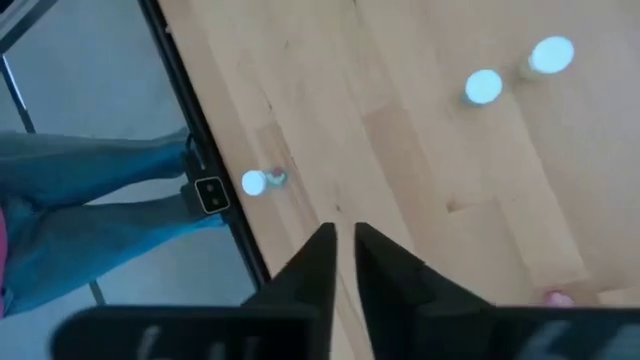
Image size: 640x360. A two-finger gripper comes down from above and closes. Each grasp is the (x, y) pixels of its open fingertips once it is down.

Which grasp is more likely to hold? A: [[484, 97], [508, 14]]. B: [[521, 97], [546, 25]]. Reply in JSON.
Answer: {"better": "B", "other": "misses"}

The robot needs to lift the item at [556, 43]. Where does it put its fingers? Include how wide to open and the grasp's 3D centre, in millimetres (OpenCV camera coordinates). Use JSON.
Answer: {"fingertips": [[522, 40], [559, 85]], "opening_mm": 47, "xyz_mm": [180, -93, 261]}

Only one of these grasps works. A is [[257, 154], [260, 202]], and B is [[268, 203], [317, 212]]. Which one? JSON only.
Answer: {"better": "A", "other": "misses"}

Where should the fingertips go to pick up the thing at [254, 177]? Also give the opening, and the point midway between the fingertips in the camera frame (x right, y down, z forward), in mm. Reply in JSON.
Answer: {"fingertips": [[249, 199], [280, 152]], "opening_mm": 69, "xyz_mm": [-63, 0, 366]}

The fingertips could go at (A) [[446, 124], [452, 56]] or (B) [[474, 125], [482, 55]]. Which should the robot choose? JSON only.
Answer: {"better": "B", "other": "slips"}

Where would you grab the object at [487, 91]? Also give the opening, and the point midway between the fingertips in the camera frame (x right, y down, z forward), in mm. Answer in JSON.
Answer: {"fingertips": [[457, 75], [501, 107]], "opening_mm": 47, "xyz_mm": [139, -74, 280]}

